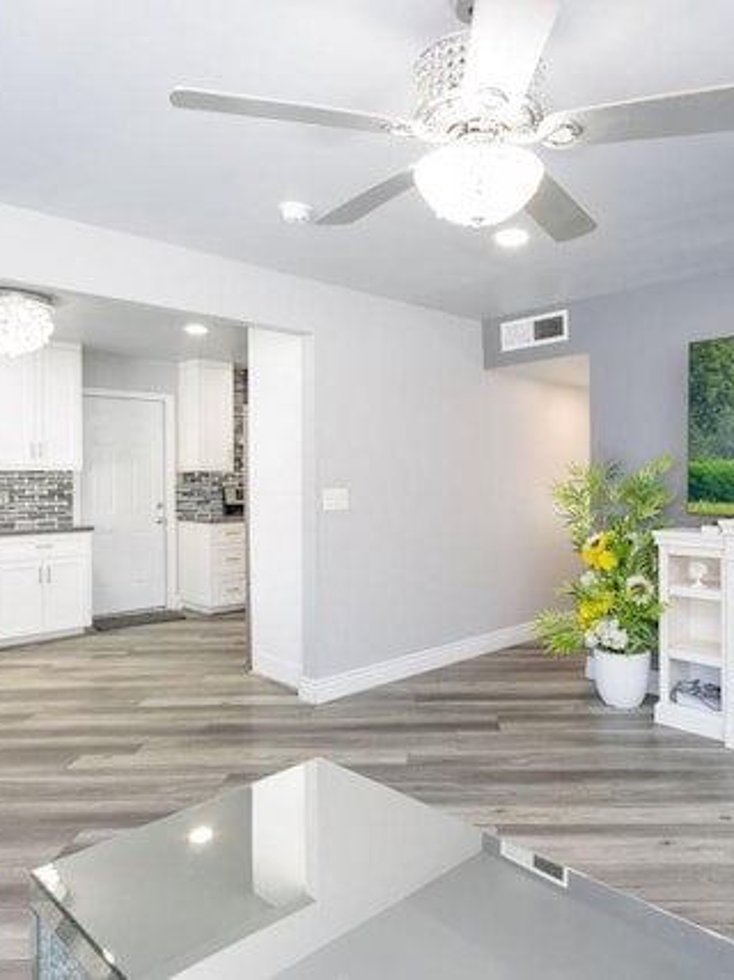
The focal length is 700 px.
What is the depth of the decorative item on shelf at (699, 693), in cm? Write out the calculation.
Endpoints: (672, 688), (721, 699)
Actual size ≈ 26.3 cm
Size in pixels = √((721 - 672)² + (699 - 688)²) = 50 px
Distance from the camera = focal length · actual size / size in pixels = 700 · 26.3 / 50 = 368.2 cm
